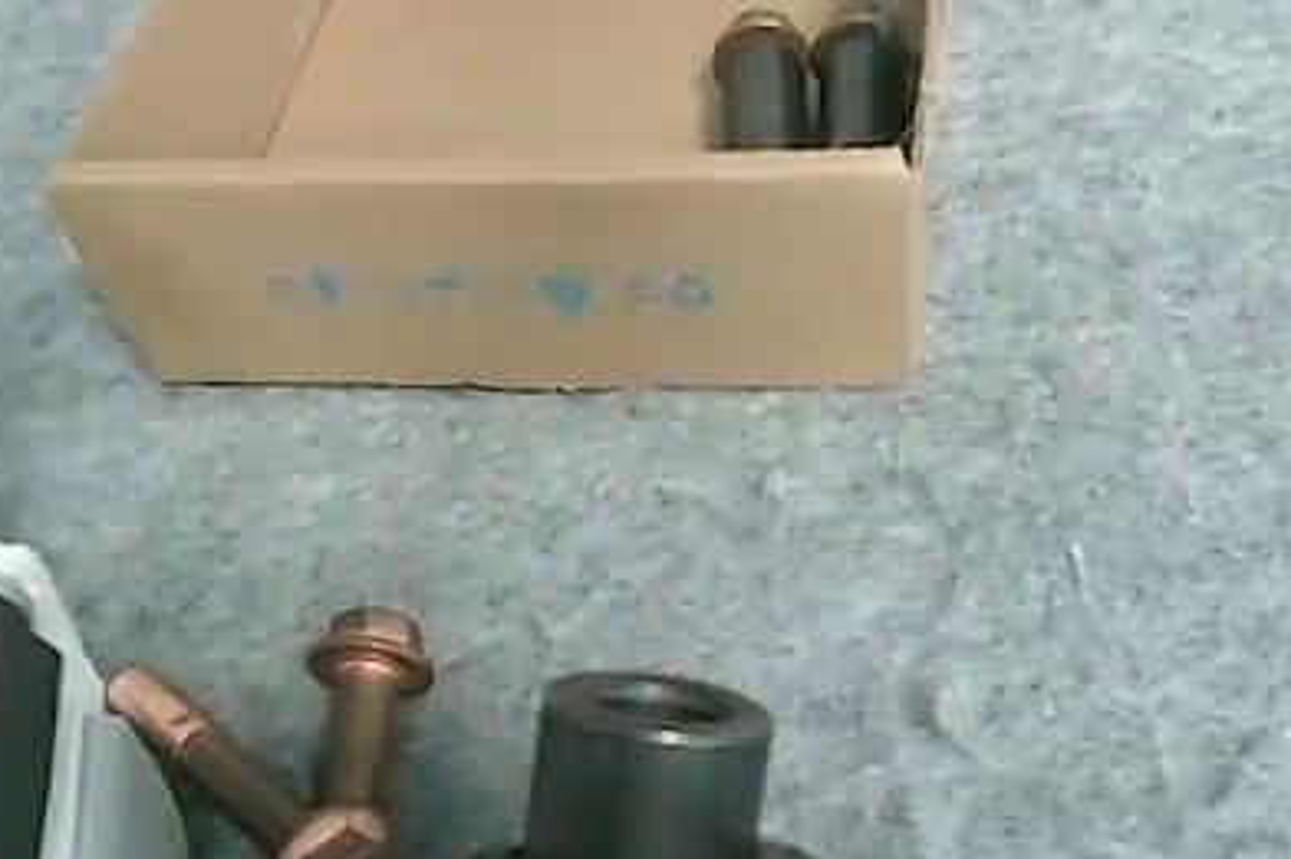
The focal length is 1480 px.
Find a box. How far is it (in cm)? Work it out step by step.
Location: (502, 278)
Edges: (93, 103), (920, 103)
Apparent span = 920 - 93 = 827 px
Real span ~ 15.4 cm
Depth = focal length * real span / apparent span = 1480 * 15.4 / 827 = 27.6 cm
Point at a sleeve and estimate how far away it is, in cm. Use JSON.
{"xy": [647, 771], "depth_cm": 10.6}
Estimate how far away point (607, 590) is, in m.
0.254
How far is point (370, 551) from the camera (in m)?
0.267
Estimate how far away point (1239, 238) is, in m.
0.280
